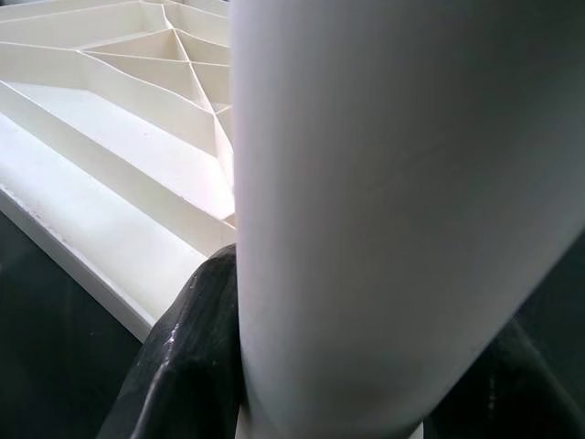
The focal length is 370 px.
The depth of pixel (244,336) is 0.060 meters.
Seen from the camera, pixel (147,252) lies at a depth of 0.144 meters.
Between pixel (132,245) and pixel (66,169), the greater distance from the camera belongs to pixel (66,169).
